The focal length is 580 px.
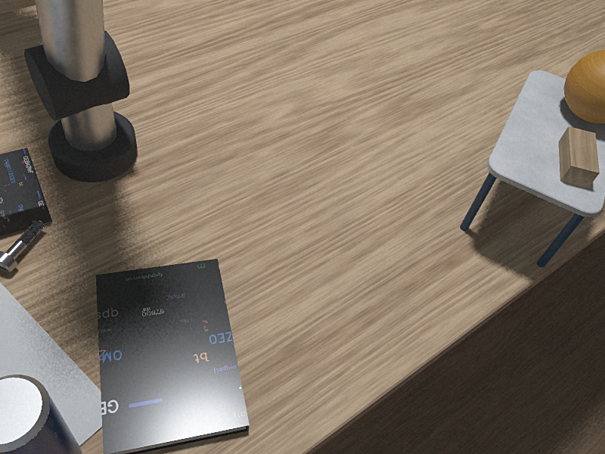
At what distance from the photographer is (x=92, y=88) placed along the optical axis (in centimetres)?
59.7

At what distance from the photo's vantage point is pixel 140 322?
22.28 inches

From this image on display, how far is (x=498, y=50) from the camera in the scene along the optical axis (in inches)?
37.60

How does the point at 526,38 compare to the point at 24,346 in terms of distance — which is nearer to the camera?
the point at 24,346

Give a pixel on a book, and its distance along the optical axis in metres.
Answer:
[166,359], 0.546 metres

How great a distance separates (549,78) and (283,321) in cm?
44.7

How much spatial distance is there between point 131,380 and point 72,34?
32.0cm

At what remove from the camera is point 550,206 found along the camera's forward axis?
29.53 inches

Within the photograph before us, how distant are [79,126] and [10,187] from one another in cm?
9.8

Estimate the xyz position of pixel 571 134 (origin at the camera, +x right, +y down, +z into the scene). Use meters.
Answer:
(0.288, -0.099, 0.621)

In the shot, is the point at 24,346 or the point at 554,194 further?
the point at 554,194

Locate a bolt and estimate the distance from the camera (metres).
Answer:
[19,247], 0.601 metres

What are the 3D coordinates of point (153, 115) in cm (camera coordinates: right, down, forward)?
(-19.6, -14.7, 76.6)

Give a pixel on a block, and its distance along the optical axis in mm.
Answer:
(578, 157), 599 mm

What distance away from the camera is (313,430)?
1.765ft

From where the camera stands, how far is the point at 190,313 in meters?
0.578

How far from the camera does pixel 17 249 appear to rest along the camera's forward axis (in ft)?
1.965

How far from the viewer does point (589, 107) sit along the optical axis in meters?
0.638

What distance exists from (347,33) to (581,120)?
0.406m

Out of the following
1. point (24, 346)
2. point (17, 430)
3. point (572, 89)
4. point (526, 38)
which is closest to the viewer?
point (17, 430)
